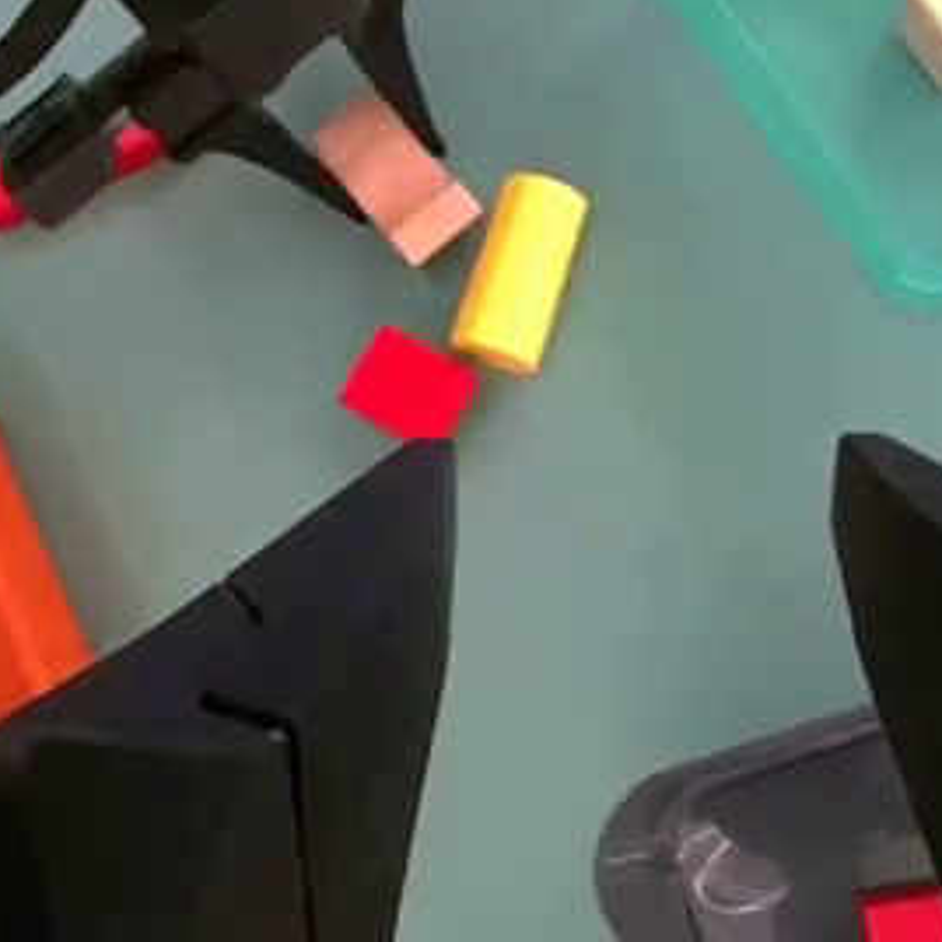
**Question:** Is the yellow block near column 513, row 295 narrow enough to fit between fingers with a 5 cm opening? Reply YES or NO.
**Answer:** YES

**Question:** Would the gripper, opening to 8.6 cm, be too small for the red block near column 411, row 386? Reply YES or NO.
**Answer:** NO

